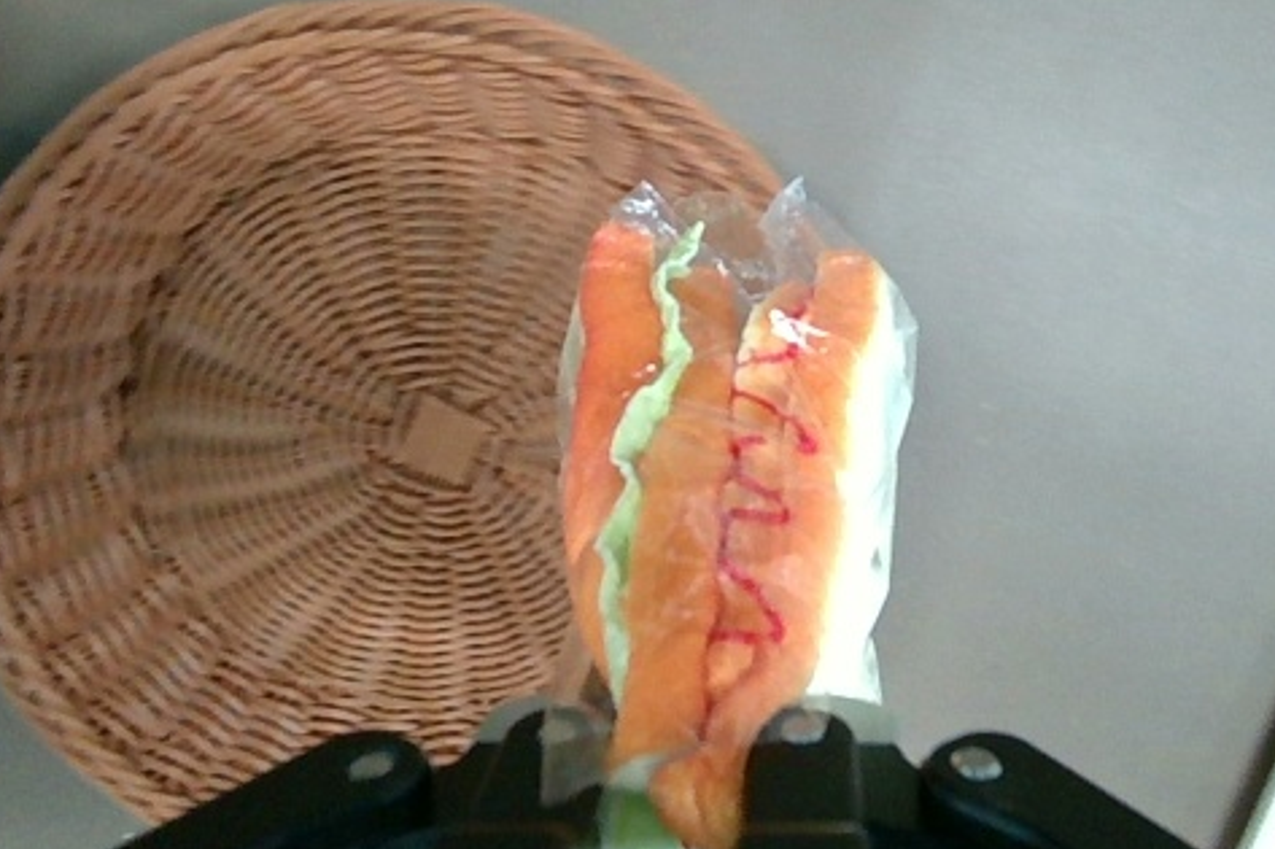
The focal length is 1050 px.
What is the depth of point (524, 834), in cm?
9.3
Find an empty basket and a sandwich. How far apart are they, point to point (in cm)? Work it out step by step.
Empty basket: pixel (273, 435), depth ≈ 36.0 cm
Sandwich: pixel (726, 478), depth ≈ 13.6 cm
Gap across the image ≈ 17.1 cm
Depth gap = 36.0 - 13.6 = 22.4 cm
Straight-line distance = sqrt(gap across the image^2 + depth gap^2) = sqrt(17.1^2 + 22.4^2) = 28.2 cm
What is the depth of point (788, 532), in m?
0.13
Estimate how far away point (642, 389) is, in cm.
15.1
